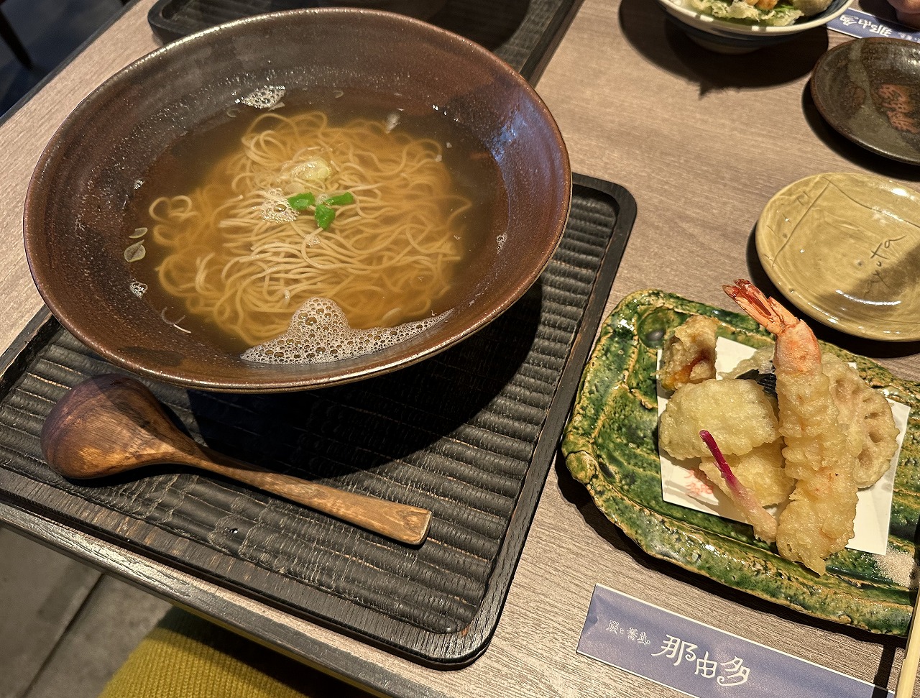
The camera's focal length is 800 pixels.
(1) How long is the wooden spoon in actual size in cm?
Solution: around 17 cm
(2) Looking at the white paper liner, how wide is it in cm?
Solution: around 10 cm
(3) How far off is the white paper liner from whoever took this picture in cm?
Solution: around 35 cm
